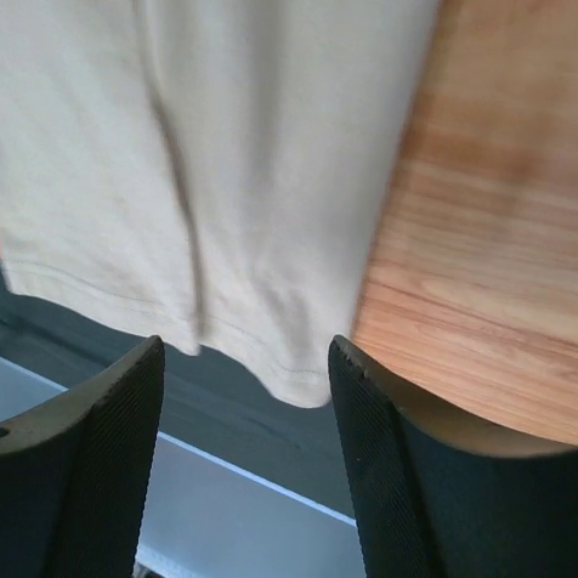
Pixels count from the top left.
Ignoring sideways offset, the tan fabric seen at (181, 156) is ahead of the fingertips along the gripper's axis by 68 millimeters.
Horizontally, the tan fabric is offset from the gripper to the left.
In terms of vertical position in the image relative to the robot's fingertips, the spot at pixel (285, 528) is further down.
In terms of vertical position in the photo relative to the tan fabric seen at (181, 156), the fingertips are further down.
